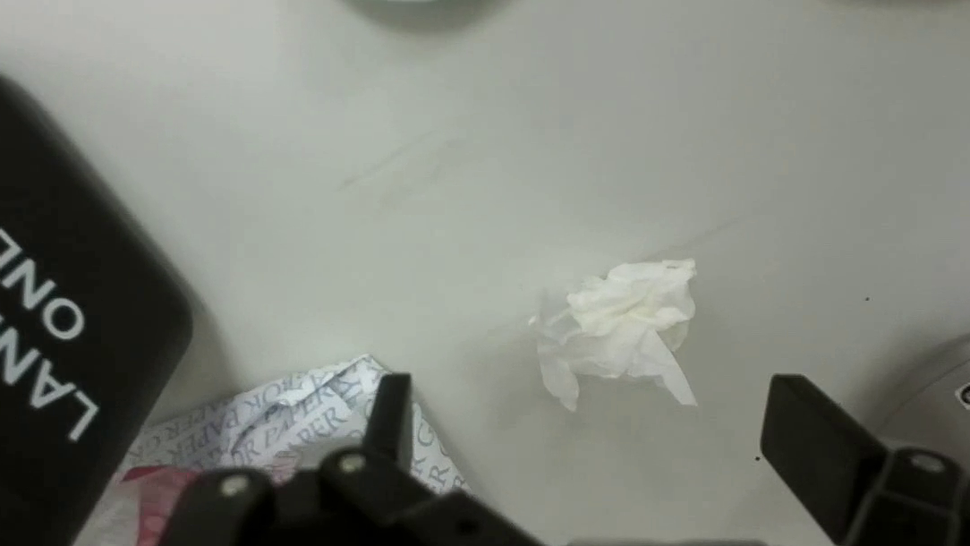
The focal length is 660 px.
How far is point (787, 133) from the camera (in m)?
0.281
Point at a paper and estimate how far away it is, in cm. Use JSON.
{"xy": [612, 328], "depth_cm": 30.2}
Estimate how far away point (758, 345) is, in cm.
34.7
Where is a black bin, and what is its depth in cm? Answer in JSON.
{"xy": [39, 319], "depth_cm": 24.8}
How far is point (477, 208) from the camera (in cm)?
31.0
